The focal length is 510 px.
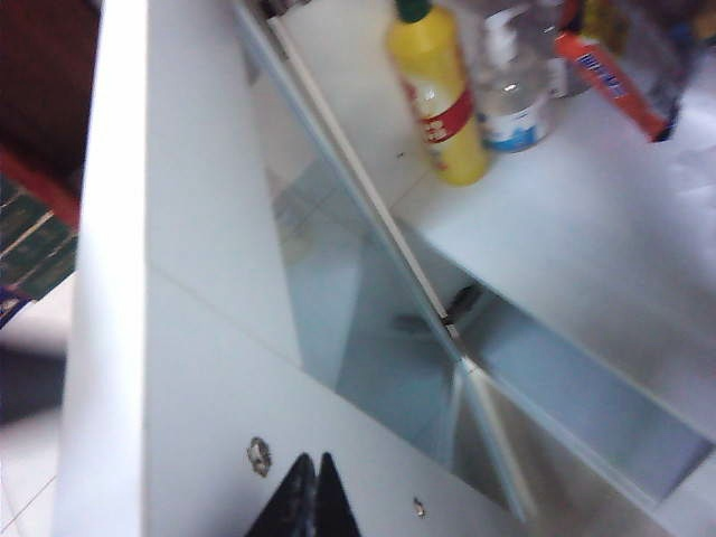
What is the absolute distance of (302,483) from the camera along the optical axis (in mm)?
85

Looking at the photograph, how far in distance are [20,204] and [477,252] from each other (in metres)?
1.426

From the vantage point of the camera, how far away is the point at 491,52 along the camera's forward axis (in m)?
0.460

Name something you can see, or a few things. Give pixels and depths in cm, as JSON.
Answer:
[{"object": "yellow bottle", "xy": [436, 94], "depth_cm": 46.3}]

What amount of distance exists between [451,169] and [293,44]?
0.225 metres

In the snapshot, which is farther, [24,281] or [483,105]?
[24,281]

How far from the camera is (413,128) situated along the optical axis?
52.6cm

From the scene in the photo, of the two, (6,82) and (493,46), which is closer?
(493,46)

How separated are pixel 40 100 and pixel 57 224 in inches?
17.02

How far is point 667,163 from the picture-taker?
50.6cm

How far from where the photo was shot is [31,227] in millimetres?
1492

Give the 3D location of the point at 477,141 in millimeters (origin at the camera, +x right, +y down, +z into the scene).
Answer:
(116, -129, 526)

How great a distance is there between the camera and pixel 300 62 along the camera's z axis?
40.2cm

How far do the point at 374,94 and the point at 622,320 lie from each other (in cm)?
30.1

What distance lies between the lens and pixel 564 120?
0.571m

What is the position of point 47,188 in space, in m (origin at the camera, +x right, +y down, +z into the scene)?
(-0.911, -0.225, 1.469)

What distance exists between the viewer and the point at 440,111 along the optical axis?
0.478 meters

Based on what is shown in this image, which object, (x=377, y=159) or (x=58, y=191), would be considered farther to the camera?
(x=58, y=191)
